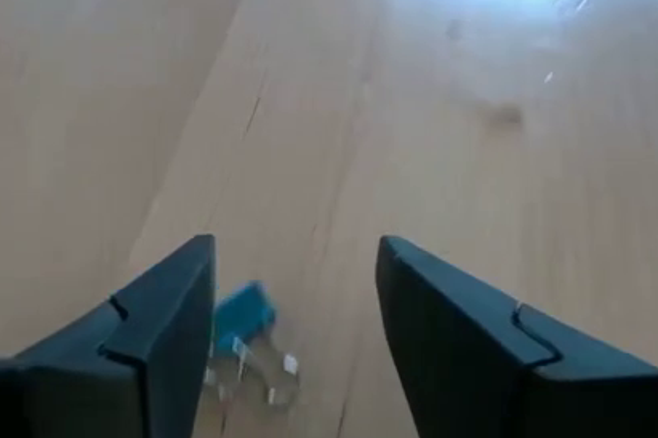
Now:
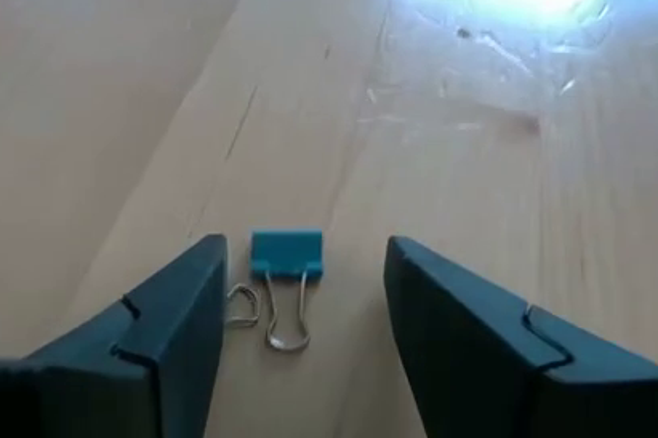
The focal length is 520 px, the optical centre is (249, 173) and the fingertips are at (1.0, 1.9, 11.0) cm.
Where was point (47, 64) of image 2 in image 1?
[64, 75]
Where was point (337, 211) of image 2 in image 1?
[336, 214]
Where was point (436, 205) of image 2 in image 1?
[426, 201]
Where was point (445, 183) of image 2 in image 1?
[435, 178]
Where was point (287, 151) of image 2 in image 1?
[290, 154]
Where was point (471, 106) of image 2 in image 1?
[459, 100]
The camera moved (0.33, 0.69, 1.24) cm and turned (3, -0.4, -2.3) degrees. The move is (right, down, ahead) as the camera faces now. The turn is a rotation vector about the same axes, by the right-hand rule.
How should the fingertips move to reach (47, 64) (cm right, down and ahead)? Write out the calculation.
In image 1: (64, 75)
Lens distortion: small
Corrected for the turn = (64, 75) rotated by (-3, 0.4, 2.3) degrees = (73, 96)
Disparity in y = 96 − 64 = 32 px
Pixels from centre = 96 − 173 = -77 px
Depth = (focal length × move down − pixels from centre × move ahead) / disparity = (520 × 0.69 − (-77) × 1.24) / 32 = (358.8 − (-95.48)) / 32 = 454.28 / 32 = 14.2 cm
Right of the camera = (x − centre x) × depth / focal length = (47 − 249) × 14.2 / 520 = -5.5 cm
Down from the camera = (y − centre y) × depth / focal length = (64 − 173) × 14.2 / 520 = -3.0 cm
From the fingertips = (right, down, depth) − fingertips = (-5.5, -3.0, 14.2) − (1.0, 1.9, 11.0) = (-6.5, -4.9, 3.2) cm
Between the fingers? no
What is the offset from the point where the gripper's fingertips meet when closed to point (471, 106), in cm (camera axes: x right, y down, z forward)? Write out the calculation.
In image 1: (459, 100)
Lens distortion: small
Corrected for the turn = (459, 100) rotated by (-3, 0.4, 2.3) degrees = (464, 136)
Disparity in y = 136 − 106 = 30 px
Pixels from centre = 136 − 173 = -37 px
Depth = (focal length × move down − pixels from centre × move ahead) / disparity = (520 × 0.69 − (-37) × 1.24) / 30 = (358.8 − (-45.88)) / 30 = 404.68 / 30 = 13.5 cm
Right of the camera = (x − centre x) × depth / focal length = (471 − 249) × 13.5 / 520 = 5.8 cm
Down from the camera = (y − centre y) × depth / focal length = (106 − 173) × 13.5 / 520 = -1.7 cm
From the fingertips = (right, down, depth) − fingertips = (5.8, -1.7, 13.5) − (1.0, 1.9, 11.0) = (4.8, -3.6, 2.5) cm
Between the fingers? no
